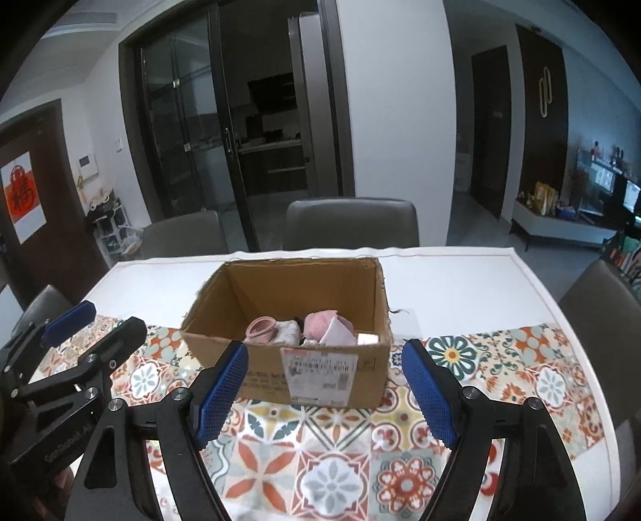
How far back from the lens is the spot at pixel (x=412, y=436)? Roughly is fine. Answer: 25 centimetres
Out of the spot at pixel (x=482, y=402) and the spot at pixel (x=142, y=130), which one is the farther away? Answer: the spot at pixel (x=142, y=130)
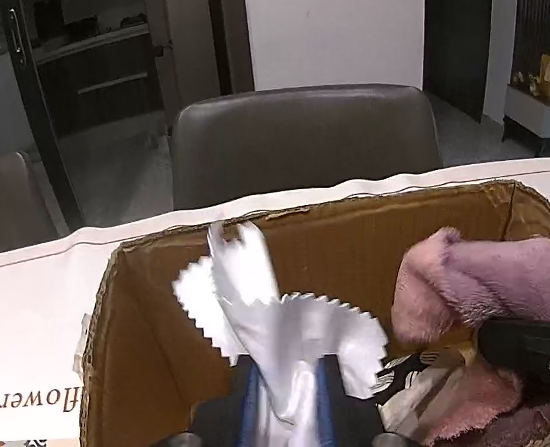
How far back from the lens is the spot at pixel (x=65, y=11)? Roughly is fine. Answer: 272 centimetres
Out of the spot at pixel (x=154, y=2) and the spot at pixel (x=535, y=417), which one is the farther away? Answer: the spot at pixel (x=154, y=2)
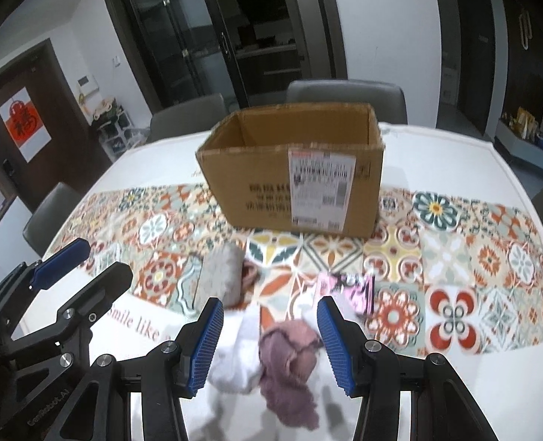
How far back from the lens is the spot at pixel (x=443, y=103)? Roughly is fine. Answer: 234 centimetres
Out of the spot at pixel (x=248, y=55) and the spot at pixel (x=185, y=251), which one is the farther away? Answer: the spot at pixel (x=248, y=55)
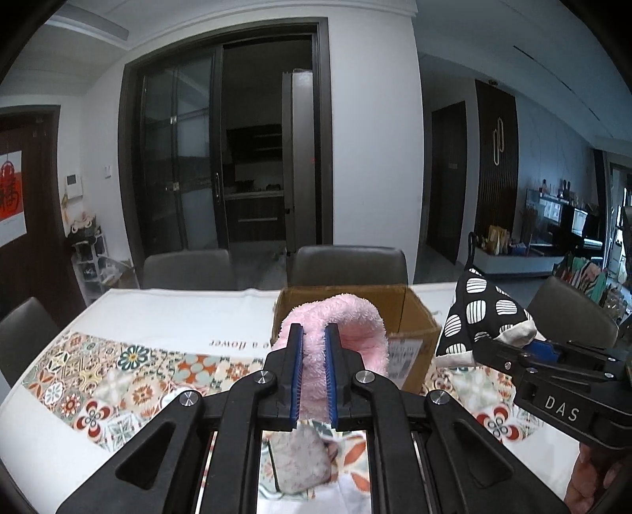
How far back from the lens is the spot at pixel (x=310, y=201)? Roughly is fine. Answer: 157 centimetres
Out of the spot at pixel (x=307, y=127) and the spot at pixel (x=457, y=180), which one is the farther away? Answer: the spot at pixel (x=457, y=180)
